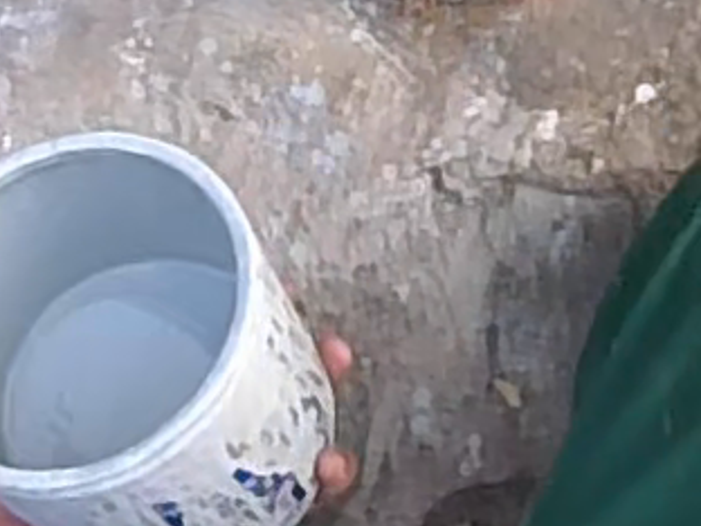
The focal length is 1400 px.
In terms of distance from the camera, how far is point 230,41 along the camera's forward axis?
2.660 ft

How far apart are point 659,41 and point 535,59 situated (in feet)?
0.24

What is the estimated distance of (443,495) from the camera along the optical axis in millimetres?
813

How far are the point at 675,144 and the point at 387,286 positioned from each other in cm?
18.4

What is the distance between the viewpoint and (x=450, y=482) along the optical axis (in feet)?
2.66

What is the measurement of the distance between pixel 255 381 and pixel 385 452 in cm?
35.9

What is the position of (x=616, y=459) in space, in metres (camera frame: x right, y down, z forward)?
(0.124, 0.091, 0.661)

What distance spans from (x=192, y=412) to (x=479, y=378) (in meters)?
0.39

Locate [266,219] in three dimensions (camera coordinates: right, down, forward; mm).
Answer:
(-49, -25, 807)

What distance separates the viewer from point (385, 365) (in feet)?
2.64

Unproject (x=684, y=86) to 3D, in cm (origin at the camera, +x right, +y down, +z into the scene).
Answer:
(19.3, -10.2, 80.9)

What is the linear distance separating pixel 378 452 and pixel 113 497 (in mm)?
374

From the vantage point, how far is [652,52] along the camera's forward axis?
81.1 cm

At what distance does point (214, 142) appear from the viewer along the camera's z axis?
0.81 metres

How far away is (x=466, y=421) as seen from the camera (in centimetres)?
80.8

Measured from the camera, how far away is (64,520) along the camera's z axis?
0.46 metres

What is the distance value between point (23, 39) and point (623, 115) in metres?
0.35

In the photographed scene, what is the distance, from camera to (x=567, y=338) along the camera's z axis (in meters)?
0.81
